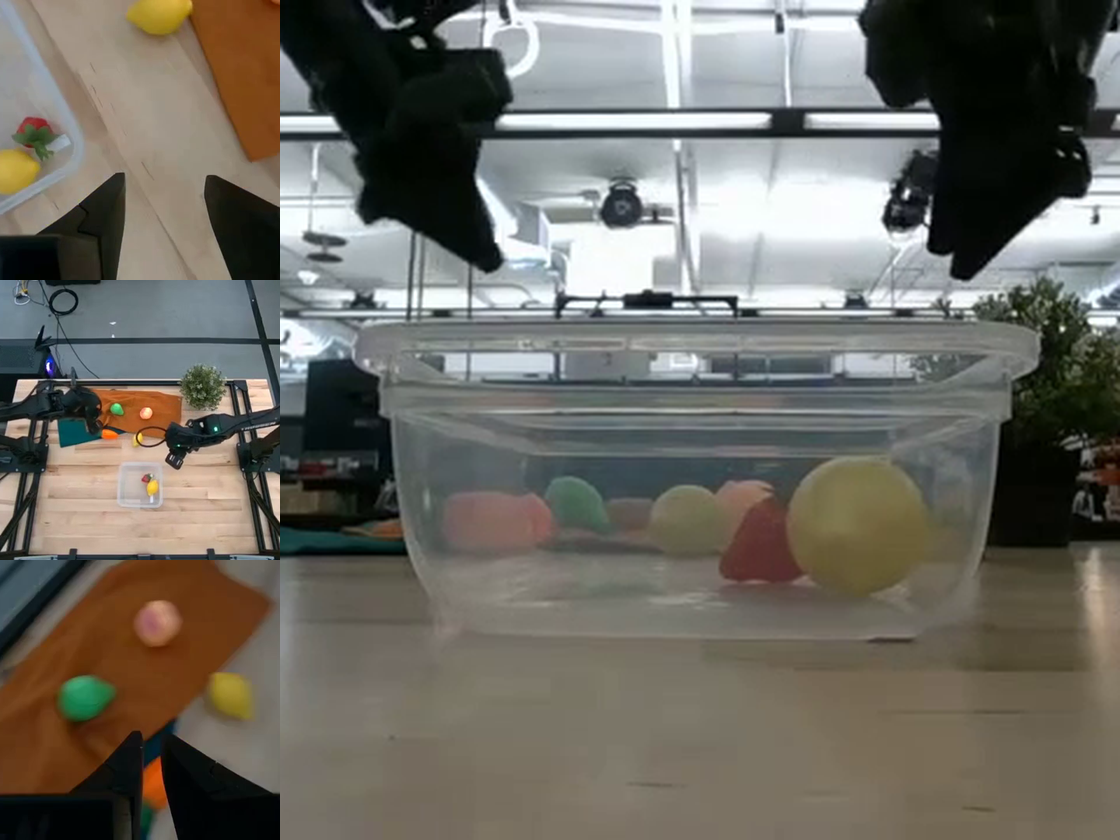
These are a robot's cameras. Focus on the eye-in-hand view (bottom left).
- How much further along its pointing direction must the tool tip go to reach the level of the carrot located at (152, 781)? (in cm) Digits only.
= 10.9
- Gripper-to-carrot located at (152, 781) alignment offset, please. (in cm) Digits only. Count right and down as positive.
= 1.3, 10.2
